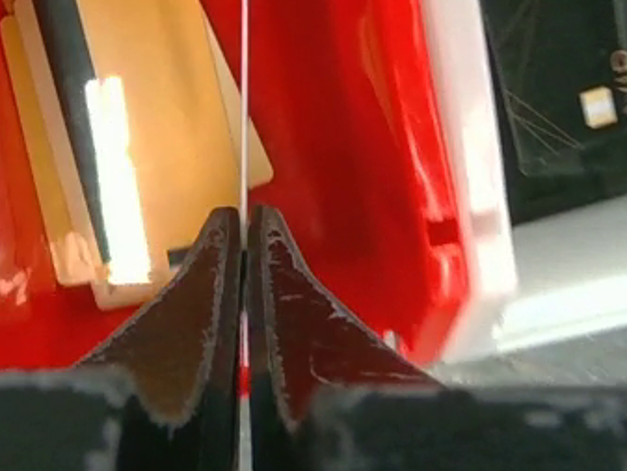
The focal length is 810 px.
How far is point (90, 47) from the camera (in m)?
0.24
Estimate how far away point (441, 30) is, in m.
0.17
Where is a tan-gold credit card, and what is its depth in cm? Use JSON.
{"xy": [114, 38], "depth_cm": 24.0}
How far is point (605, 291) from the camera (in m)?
0.22
